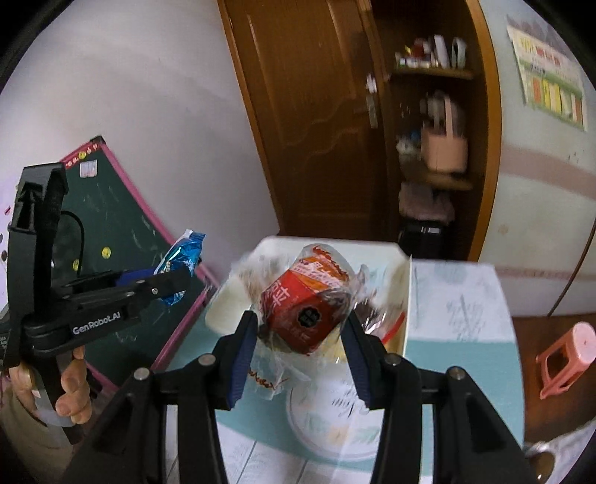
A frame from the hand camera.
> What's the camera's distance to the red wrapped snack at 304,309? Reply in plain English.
It's 10 cm away.
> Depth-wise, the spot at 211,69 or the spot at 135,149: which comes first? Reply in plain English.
Pretty sure it's the spot at 135,149.
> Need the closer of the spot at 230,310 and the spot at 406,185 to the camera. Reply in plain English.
That's the spot at 230,310.
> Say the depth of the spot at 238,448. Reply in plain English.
Somewhere near 24 cm.
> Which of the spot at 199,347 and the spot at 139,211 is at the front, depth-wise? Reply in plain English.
The closer one is the spot at 199,347.
